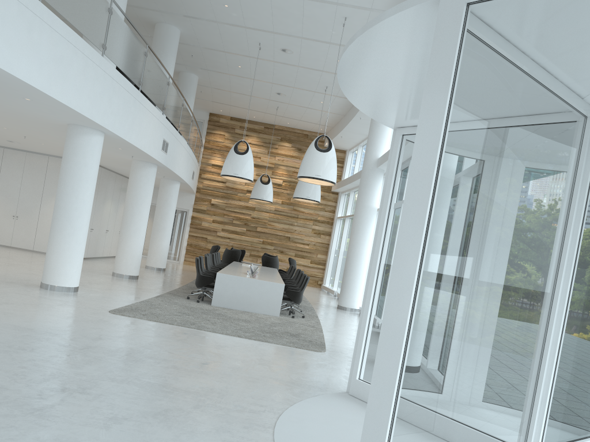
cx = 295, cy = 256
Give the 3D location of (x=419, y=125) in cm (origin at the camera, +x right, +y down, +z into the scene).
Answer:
(71, -75, 292)

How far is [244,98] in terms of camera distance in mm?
18927

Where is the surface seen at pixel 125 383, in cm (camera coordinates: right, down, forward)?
(-163, 122, 491)

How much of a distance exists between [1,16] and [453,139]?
5920mm

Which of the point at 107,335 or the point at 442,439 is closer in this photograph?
the point at 442,439

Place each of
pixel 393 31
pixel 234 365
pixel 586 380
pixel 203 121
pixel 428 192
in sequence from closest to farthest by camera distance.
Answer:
1. pixel 586 380
2. pixel 428 192
3. pixel 393 31
4. pixel 234 365
5. pixel 203 121

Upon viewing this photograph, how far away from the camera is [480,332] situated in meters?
2.58

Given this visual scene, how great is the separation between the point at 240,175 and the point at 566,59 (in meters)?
11.1

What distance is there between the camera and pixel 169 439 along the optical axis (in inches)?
149

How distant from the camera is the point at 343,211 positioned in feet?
72.1

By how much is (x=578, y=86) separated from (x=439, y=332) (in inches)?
54.0

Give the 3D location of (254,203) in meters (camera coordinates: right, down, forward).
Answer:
(-1.75, -2.31, 22.31)

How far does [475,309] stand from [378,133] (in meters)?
13.0

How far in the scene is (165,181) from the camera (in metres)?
17.1

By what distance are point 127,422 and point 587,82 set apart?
376 cm

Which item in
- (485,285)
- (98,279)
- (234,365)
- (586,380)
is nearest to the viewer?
(586,380)

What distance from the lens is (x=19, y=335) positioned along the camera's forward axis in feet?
19.6

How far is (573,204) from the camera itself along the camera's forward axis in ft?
7.89

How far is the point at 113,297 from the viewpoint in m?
9.96

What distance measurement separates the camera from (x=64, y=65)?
24.8ft

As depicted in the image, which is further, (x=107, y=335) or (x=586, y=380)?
(x=107, y=335)

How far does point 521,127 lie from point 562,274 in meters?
0.76

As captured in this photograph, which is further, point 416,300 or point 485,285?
point 416,300
